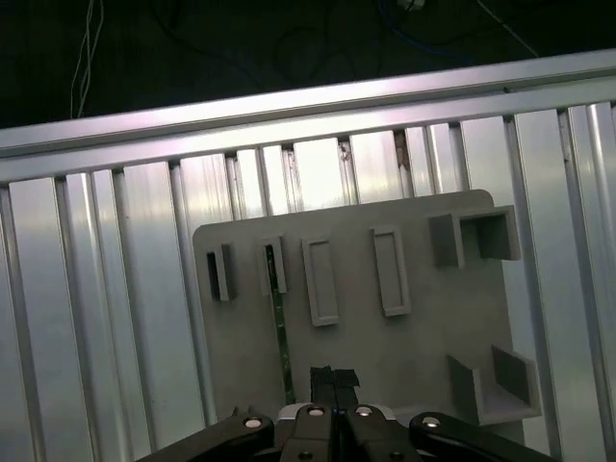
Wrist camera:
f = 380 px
1. What distance is the grey fixture plate located at (x=414, y=356) from the camera at, in inches?
approximately 10.2 inches
2. how far away is the spot at (x=541, y=19) from the camera in this shot
Measure in inches.
approximately 43.8 inches
3. I need to know: is the spot at (x=513, y=346) over 6 inches from the camera? Write 1 for yes and 0 for no.
1
4. depth of the spot at (x=252, y=44)
Measure in inches.
approximately 42.9 inches
5. What is the distance between the camera and the spot at (x=600, y=180), in inches?
approximately 10.7 inches
